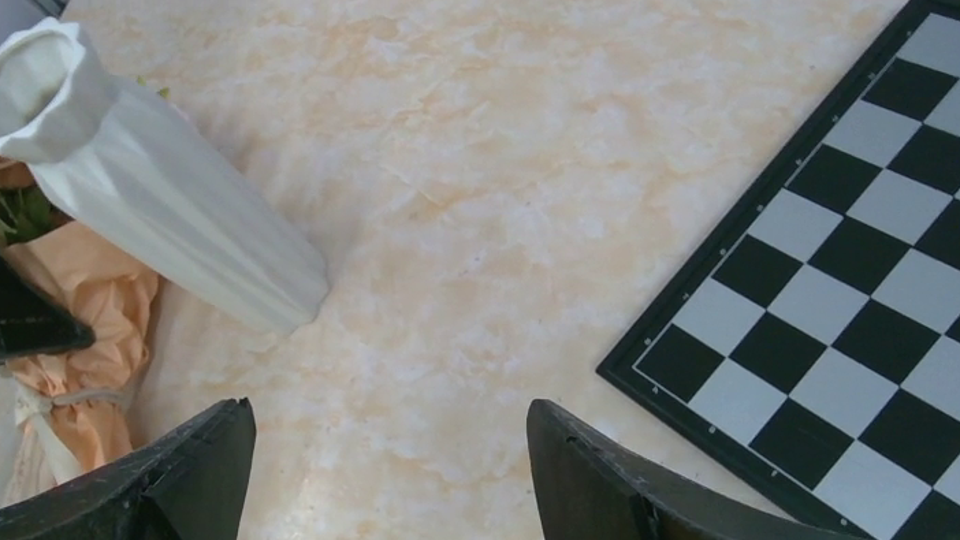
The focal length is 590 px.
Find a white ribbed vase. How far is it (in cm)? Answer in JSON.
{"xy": [125, 163], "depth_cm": 28.1}
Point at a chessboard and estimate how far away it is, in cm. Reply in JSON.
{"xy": [797, 354], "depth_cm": 32.0}
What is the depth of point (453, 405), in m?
0.397
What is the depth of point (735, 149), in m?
0.391
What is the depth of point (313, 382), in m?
0.437
